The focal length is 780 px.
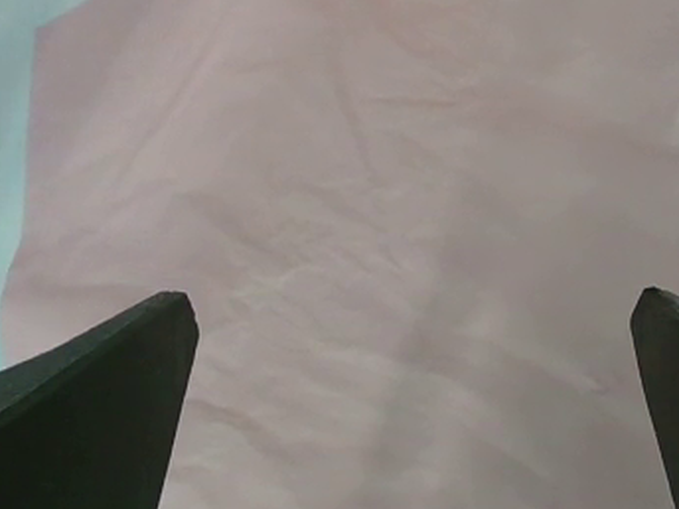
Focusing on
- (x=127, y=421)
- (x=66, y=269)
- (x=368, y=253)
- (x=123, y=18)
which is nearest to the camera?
(x=127, y=421)

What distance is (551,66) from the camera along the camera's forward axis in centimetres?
41.1

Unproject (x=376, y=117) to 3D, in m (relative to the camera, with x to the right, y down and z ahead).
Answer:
(0.022, -0.084, 0.462)

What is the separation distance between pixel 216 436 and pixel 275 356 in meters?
0.053

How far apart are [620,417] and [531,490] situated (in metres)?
0.051

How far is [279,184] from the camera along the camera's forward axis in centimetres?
47.7

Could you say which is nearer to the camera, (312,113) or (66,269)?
(312,113)

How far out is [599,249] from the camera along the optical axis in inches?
14.31

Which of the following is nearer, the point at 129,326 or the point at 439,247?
the point at 129,326

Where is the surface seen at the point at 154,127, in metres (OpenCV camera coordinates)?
(-0.130, -0.092, 0.555)

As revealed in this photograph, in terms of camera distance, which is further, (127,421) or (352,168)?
(352,168)

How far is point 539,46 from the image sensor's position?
16.51 inches

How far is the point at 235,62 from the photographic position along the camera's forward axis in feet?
1.775

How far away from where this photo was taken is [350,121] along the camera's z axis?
0.470 meters

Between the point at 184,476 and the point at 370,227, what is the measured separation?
16.7 centimetres

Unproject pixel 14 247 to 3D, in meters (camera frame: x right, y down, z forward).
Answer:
(-0.232, -0.006, 0.575)

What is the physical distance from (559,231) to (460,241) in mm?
53

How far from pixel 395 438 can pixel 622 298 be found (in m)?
0.128

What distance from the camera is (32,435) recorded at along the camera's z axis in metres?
0.094

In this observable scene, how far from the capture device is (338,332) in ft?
1.370

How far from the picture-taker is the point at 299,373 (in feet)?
1.373

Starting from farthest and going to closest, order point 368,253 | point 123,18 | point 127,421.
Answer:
point 123,18, point 368,253, point 127,421

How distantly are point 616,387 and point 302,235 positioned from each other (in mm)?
200
